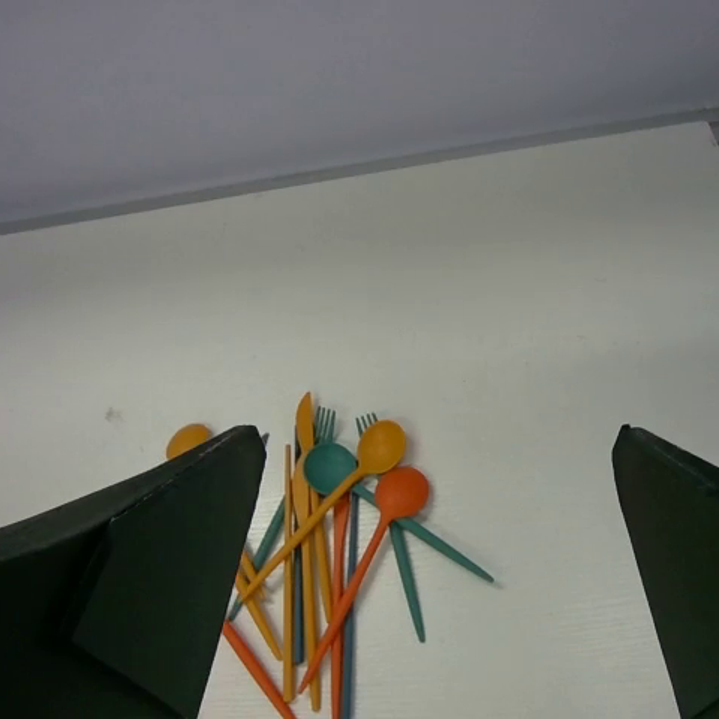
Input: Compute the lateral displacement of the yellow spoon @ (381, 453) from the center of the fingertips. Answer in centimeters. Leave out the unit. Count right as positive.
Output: -4.3
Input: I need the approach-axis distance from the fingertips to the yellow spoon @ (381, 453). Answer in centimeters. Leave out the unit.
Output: 16.9
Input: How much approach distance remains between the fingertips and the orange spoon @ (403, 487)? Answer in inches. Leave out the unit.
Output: 5.5
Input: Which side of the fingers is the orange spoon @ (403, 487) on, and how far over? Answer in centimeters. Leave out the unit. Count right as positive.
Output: -2.4
